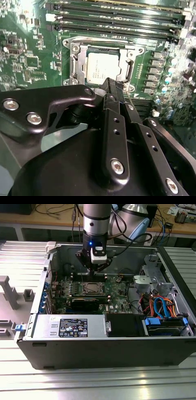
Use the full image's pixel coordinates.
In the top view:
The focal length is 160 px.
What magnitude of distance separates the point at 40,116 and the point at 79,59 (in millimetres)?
142

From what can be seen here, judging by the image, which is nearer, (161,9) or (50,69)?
(161,9)

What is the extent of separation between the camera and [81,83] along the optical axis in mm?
228

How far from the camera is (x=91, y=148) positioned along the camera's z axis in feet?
0.251

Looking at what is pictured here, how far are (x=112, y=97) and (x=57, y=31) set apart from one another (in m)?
0.120

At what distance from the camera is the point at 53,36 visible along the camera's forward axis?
7.77 inches

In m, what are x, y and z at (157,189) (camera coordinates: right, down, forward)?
(0.024, 0.036, 0.064)

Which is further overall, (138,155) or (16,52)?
(16,52)

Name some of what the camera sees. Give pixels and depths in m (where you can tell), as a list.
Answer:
- cpu cover (74,61): 0.207 m
- thin wire lever (131,99)

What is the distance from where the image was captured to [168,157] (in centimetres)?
9.9

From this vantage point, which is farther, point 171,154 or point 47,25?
point 47,25

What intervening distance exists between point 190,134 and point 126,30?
0.563ft

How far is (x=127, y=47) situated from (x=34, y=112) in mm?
160

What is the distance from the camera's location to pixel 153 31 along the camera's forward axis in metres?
0.192

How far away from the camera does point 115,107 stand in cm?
11.1

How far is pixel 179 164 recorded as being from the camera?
9.2 cm

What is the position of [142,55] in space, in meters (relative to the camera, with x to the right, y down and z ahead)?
(0.057, -0.056, 0.209)

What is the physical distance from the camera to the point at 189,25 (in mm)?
175
